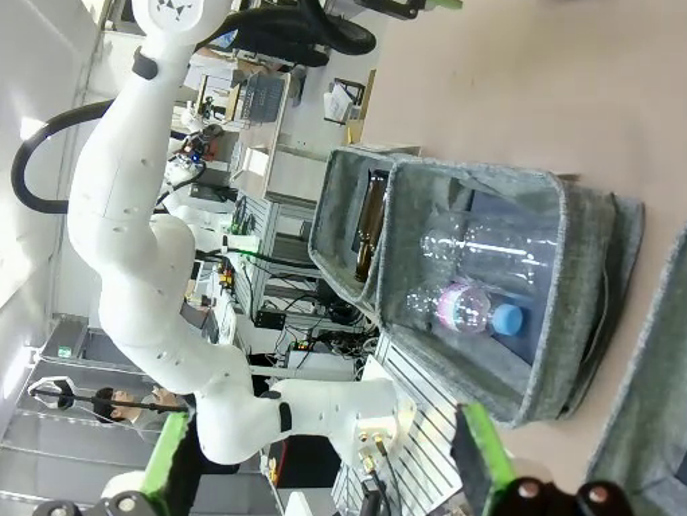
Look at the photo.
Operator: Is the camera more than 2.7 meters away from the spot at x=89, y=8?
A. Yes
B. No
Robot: A
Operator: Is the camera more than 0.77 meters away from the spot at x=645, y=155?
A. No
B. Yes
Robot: A
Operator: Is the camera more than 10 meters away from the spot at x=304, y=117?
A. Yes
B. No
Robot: B
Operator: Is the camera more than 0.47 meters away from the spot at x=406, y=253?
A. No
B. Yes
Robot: B
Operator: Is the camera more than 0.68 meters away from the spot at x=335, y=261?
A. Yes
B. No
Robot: A
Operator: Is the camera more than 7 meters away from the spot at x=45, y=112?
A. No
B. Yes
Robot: A
